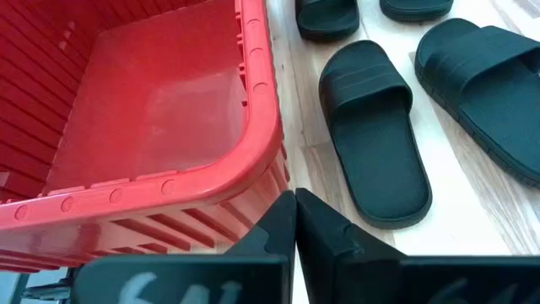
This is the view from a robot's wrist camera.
Would lining up on the bin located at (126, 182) mean heading right?
Answer:
no
How far is it, along the gripper's heading, from the fingertips to the bin, in cm?
Answer:
4.2
